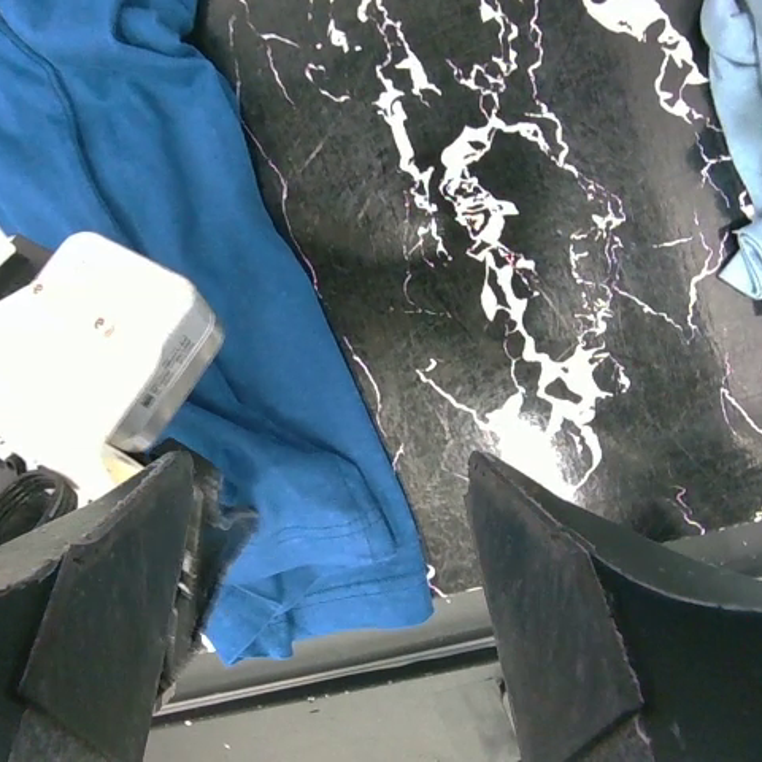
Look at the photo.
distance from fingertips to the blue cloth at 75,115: 0.244 metres
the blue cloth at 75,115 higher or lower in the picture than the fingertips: higher
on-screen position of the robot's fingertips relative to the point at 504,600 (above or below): above
